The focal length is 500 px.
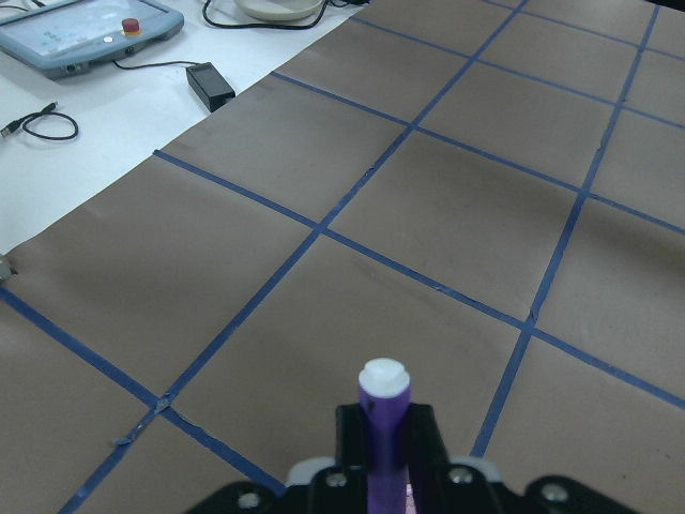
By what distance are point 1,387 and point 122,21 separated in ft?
2.397

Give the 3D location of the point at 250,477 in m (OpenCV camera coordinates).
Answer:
(-0.071, 0.165, 0.376)

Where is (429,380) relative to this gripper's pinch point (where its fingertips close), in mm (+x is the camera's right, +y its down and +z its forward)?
(62, 50, 278)

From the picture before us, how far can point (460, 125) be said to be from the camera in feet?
2.279

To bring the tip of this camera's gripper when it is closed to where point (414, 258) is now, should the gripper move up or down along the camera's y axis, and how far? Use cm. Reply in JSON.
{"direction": "up", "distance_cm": 5.8}

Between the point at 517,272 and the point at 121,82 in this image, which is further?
the point at 121,82

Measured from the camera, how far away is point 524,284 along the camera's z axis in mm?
518

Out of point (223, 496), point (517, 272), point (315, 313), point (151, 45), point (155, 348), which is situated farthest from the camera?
point (151, 45)

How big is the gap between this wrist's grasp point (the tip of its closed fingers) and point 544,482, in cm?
6.1

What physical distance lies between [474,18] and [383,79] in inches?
11.67

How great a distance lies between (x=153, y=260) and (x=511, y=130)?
50.4 centimetres

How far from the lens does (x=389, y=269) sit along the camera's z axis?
0.518 m

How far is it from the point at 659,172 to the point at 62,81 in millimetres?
923

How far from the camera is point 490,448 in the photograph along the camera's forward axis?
1.322ft

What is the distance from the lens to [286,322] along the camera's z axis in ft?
1.531

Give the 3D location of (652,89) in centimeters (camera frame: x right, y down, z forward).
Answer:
(49.5, -27.4, 79.8)

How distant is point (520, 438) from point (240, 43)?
84.9cm

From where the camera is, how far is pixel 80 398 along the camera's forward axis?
405 mm

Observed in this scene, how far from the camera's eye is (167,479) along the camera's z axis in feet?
1.215

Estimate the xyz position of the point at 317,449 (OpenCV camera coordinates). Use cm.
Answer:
(-2.2, 15.1, 39.3)

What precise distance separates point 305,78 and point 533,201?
0.379m

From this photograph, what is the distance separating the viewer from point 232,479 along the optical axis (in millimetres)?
374

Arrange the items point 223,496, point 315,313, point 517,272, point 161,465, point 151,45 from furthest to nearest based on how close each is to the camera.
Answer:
point 151,45 > point 517,272 > point 315,313 > point 161,465 > point 223,496

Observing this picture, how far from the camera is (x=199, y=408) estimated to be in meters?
0.407

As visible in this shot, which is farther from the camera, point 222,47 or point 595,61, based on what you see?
point 222,47

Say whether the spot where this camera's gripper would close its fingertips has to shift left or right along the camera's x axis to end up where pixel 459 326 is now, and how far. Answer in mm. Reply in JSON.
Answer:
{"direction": "right", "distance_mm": 98}

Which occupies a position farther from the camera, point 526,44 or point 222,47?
point 222,47
